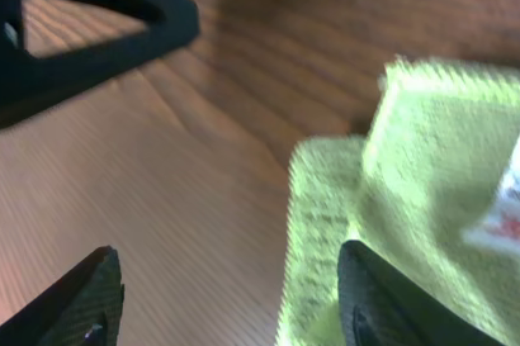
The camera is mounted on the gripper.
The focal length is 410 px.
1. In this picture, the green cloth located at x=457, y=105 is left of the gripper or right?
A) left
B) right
B) right
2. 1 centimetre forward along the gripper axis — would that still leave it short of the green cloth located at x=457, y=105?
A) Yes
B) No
A) Yes
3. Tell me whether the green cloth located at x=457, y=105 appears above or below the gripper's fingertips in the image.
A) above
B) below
A) above
